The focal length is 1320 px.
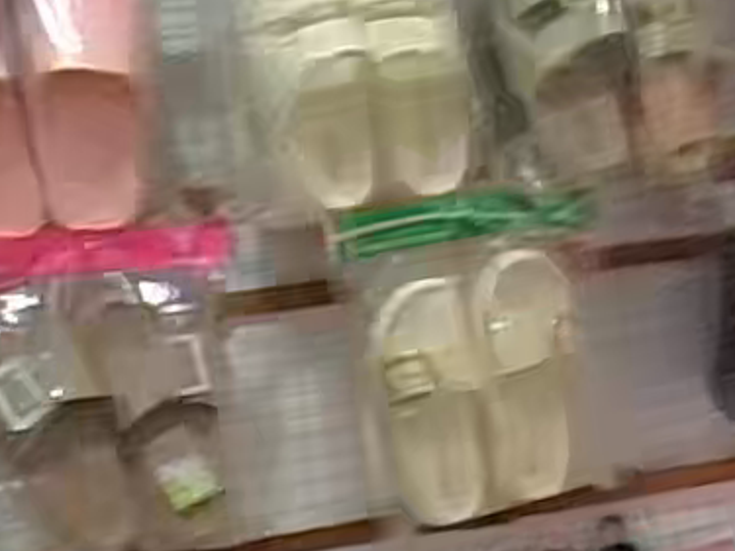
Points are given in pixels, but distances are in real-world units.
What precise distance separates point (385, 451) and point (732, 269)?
45.0cm

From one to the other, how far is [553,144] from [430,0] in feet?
0.619

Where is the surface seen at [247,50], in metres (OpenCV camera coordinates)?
(-0.109, -0.205, 1.223)

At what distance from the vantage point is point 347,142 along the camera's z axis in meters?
1.222

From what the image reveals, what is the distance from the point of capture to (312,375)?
4.754 ft

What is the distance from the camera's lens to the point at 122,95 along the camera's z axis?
47.89 inches

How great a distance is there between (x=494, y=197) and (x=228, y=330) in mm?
354

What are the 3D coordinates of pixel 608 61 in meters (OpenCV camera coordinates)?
(0.231, -0.203, 1.272)

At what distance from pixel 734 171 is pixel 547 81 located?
0.246 meters

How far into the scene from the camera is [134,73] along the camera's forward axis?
121.8 centimetres

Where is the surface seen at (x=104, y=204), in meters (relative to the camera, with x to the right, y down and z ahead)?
(-0.240, -0.064, 1.219)

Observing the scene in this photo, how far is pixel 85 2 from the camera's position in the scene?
3.909 feet

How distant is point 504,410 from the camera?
49.84 inches

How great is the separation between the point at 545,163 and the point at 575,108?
5.9cm

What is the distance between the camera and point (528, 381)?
1.266 metres

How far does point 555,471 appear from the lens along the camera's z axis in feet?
4.154

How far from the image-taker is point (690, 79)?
52.84 inches

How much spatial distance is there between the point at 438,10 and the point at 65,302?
0.432 metres
